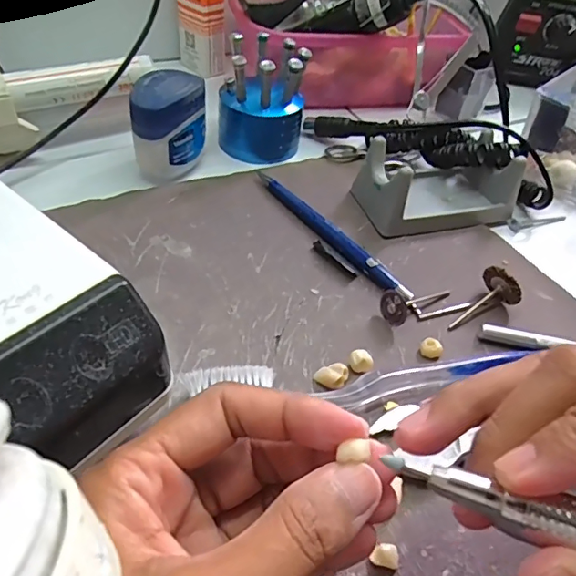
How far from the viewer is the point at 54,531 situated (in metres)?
0.064

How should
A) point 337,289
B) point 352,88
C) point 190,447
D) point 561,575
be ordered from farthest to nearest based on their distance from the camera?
point 352,88
point 337,289
point 190,447
point 561,575

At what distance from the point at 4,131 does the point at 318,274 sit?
0.675 ft

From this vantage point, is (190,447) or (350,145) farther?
(350,145)

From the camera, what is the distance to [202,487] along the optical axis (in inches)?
6.29

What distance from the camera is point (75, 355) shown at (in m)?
0.159

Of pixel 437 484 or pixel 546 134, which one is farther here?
pixel 546 134

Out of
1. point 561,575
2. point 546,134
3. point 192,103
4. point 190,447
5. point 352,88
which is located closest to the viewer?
point 561,575

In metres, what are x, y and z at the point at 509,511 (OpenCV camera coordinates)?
(0.053, 0.053, 0.121)

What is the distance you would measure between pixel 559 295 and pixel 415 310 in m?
0.089

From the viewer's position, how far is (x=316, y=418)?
0.479 feet

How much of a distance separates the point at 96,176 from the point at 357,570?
0.267 metres

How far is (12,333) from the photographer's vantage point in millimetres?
153

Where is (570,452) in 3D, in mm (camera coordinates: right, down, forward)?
(63, 37, 113)

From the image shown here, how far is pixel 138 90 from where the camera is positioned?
0.976 ft

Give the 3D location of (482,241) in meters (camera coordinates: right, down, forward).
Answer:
(0.123, -0.029, 0.321)

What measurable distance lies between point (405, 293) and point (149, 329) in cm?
14.7

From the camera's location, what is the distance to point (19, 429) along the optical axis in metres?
0.146

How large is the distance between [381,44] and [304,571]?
0.381 metres

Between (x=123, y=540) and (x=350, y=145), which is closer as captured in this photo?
(x=123, y=540)

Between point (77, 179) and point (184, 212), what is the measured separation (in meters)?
0.075

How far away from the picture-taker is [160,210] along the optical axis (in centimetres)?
30.6

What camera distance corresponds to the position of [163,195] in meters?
0.317
